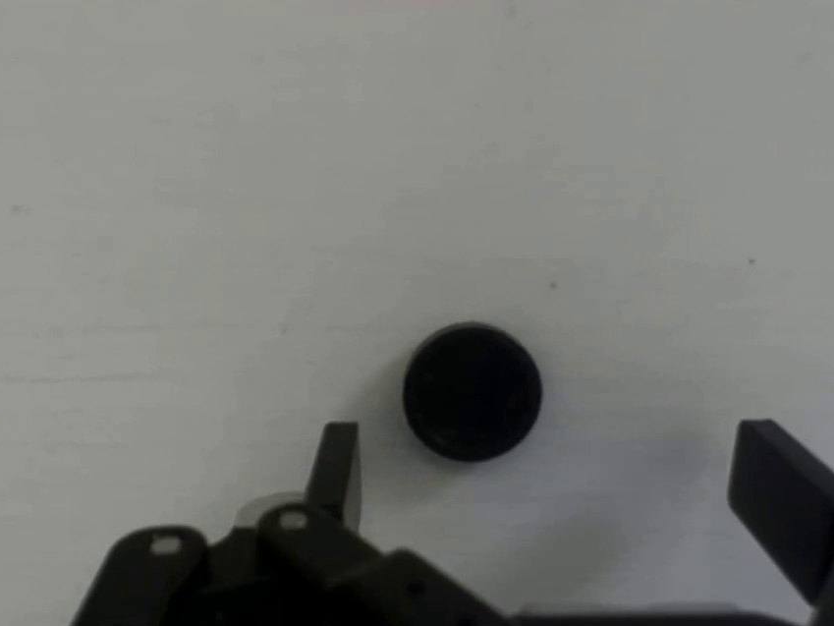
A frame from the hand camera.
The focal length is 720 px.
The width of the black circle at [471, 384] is 32 mm.
